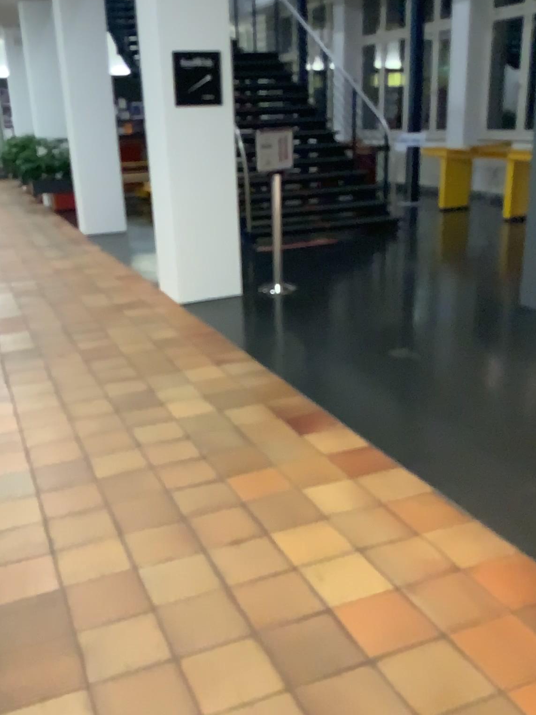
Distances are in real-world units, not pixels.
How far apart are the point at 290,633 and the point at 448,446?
149 cm

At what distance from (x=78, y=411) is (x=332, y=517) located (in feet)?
5.67

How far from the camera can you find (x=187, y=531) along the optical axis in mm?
2787

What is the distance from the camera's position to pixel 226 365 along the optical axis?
15.1 feet

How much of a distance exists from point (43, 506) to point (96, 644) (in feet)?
3.09

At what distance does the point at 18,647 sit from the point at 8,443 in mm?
1611

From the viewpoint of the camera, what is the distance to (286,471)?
3.24 m

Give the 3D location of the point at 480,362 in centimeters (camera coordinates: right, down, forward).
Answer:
(128, 3, 448)

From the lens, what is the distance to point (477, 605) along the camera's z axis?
2303 millimetres

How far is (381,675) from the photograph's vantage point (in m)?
2.03

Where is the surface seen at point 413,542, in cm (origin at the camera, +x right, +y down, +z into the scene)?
(52, 66, 266)

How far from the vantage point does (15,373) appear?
457 cm

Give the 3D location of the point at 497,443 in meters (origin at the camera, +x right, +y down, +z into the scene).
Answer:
(1.06, 0.40, 3.43)

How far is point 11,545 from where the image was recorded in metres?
2.72

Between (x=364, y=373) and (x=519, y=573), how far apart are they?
2057 millimetres

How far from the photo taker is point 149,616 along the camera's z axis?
231 centimetres

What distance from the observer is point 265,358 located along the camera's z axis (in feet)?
15.5
